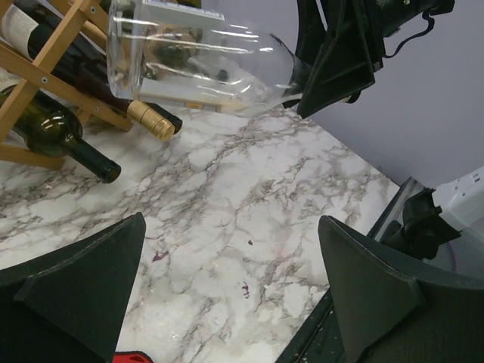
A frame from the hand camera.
To reach the wine rack at <85, 17> from the image centre, should the gripper move away from or towards the image's right edge?
Answer: away from
Suppose the picture is rotated 270 degrees clockwise. Is the wine bottle at <81, 66> then in the top or bottom half?
Answer: bottom
